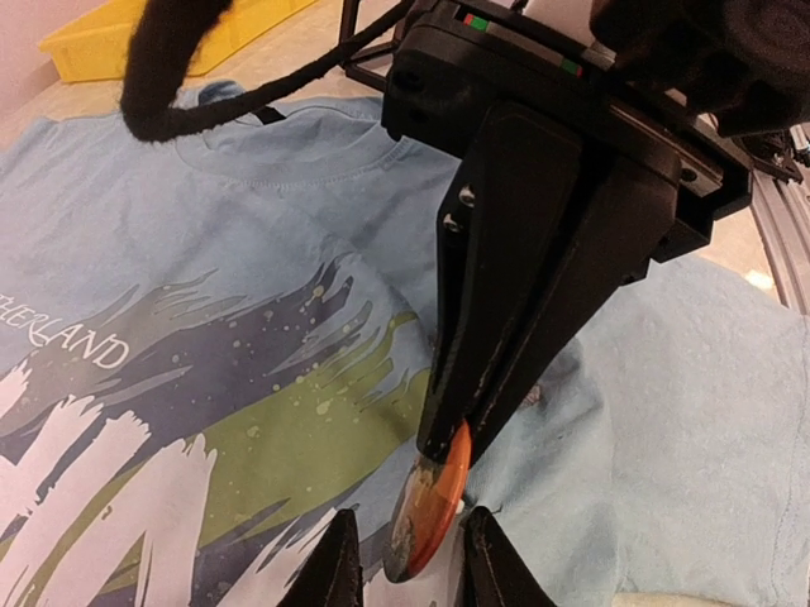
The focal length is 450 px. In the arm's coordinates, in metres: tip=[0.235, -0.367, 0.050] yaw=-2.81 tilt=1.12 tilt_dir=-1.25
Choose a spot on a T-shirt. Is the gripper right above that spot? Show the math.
T-shirt: pixel (218, 294)
Spot straight below the gripper: (411, 525)
Error right in the picture ≈ -0.081 m
Error up in the picture ≈ 0.099 m
Picture right, in the arm's axes = (cos(yaw), sin(yaw)) = (cos(-2.81), sin(-2.81)) = (-0.946, -0.326)
Picture up, in the arm's axes = (-sin(yaw), cos(yaw)) = (0.326, -0.946)
Move = error right × picture right + error up × picture up = -0.081 × (-0.946, -0.326) + 0.099 × (0.326, -0.946) = (0.109, -0.067) m
New position = tip + move = (0.235, -0.367) + (0.109, -0.067) = (0.344, -0.434) m
Distance to move = √(0.109² + (-0.067)²) = 0.128 m
Lined up (within 0.02 m)? 0.128 ≥ 0.02, so no
